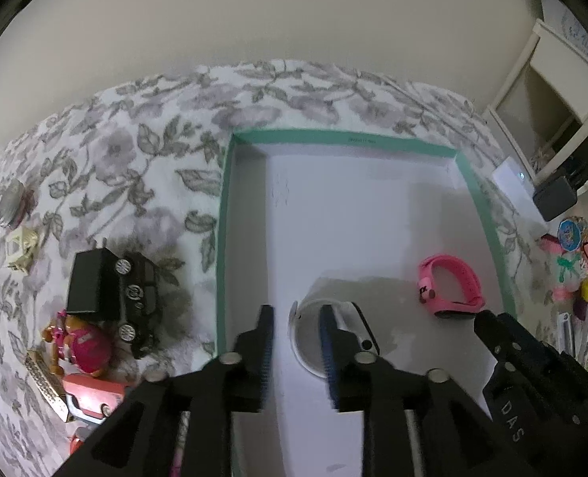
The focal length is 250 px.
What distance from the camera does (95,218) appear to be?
176 mm

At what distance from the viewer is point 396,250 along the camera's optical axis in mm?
179

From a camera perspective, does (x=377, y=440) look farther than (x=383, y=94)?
No

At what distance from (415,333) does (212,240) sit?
0.542 ft

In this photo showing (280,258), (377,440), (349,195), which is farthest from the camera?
(349,195)

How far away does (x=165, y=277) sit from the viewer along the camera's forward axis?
0.161m

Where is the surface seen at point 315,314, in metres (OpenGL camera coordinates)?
(0.014, -0.048, -0.149)

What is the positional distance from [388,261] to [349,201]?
0.188ft

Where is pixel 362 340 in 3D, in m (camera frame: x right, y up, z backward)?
(0.037, -0.054, -0.119)

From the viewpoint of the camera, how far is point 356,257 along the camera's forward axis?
0.573ft

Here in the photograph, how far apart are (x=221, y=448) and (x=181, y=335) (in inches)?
4.78

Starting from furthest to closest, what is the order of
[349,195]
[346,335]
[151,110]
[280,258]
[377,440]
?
1. [151,110]
2. [349,195]
3. [280,258]
4. [346,335]
5. [377,440]

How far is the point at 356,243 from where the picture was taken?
179 millimetres

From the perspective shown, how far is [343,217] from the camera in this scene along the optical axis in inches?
7.39

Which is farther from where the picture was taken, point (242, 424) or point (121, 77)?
point (121, 77)

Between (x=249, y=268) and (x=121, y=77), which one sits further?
(x=121, y=77)

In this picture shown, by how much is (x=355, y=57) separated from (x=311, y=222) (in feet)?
1.022

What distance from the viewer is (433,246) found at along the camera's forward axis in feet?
0.602

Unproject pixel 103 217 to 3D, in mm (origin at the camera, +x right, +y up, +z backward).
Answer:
(-178, 22, -176)

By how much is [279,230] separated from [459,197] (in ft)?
0.619

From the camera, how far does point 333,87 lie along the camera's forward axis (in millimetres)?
271

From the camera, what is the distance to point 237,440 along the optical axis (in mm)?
115
